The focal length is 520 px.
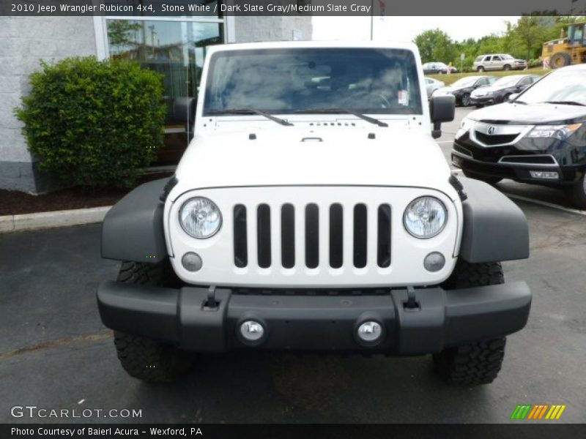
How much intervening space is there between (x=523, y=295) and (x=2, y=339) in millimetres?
3178

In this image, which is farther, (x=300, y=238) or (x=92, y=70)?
(x=92, y=70)

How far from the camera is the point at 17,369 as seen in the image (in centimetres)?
307

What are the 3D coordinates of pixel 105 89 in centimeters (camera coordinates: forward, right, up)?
(588, -214, 148)

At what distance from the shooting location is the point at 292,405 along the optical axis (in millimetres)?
2744

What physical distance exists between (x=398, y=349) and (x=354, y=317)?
23 cm

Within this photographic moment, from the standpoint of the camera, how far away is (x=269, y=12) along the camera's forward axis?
8930 mm

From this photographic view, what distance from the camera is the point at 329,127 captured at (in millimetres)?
3209

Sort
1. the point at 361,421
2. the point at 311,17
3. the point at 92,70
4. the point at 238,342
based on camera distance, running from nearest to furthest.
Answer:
the point at 238,342, the point at 361,421, the point at 92,70, the point at 311,17

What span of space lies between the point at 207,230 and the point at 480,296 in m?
1.23

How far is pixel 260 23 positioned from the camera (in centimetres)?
892

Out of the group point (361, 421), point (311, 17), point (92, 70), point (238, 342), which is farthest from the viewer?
point (311, 17)

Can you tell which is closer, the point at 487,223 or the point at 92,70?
the point at 487,223

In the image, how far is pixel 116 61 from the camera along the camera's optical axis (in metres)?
6.53

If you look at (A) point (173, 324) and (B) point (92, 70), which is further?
(B) point (92, 70)

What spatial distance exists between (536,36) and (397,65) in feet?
190

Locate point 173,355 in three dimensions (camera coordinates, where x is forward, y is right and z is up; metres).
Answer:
(2.79, -0.65, -0.74)

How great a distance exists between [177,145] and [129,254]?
6270 millimetres

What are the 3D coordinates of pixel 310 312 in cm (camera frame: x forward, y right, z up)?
(215, 7, -39)

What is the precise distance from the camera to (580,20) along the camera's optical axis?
4416 cm

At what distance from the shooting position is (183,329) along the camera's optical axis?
7.14 ft

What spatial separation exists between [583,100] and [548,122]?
900mm

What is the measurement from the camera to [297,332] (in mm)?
2148
